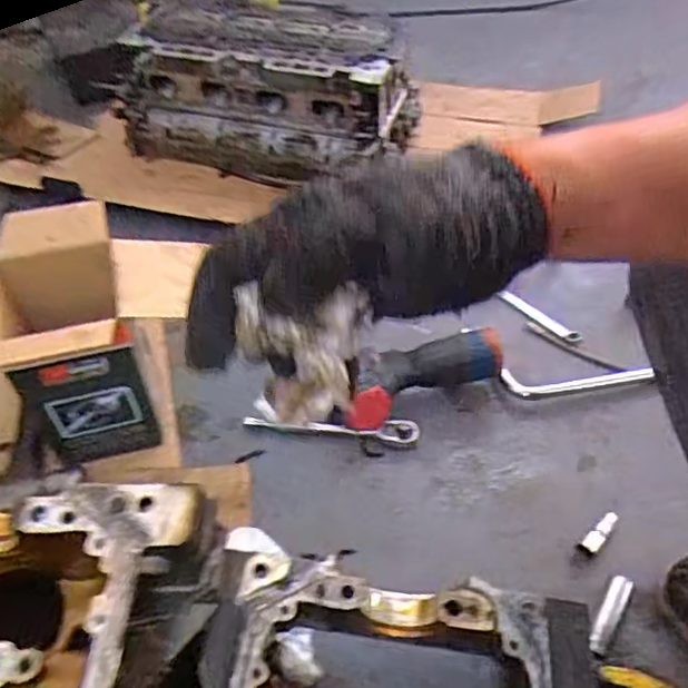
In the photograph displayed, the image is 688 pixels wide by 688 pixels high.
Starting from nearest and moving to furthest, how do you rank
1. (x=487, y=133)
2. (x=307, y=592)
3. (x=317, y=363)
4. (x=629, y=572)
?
(x=317, y=363) < (x=307, y=592) < (x=629, y=572) < (x=487, y=133)

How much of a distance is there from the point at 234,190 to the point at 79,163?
12.81 inches

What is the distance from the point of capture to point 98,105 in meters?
1.13

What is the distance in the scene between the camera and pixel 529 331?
2.721ft

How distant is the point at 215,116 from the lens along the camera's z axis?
42.22 inches

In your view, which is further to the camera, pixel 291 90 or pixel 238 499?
pixel 291 90

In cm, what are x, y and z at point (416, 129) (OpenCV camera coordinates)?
(12.6, -36.9, 113.7)

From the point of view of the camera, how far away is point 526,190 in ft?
0.82

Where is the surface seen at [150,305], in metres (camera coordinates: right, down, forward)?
(-0.185, -0.037, 0.632)

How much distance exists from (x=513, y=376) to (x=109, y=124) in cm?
81.0

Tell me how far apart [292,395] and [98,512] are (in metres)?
0.22

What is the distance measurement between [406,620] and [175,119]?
886 millimetres

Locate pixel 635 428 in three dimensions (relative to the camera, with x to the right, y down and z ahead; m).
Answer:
(0.329, 0.095, 0.747)

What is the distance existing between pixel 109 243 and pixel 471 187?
50.8 cm

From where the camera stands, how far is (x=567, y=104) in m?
1.16

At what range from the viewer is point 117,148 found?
1131 mm

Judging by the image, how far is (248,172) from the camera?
1.13m

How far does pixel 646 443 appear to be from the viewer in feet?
2.41

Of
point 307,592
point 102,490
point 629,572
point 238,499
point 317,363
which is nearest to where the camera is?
point 317,363

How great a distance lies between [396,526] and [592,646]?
206 mm

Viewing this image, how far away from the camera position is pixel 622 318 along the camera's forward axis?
0.81 meters

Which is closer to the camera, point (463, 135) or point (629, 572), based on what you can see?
point (629, 572)

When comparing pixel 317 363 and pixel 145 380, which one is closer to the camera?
pixel 317 363
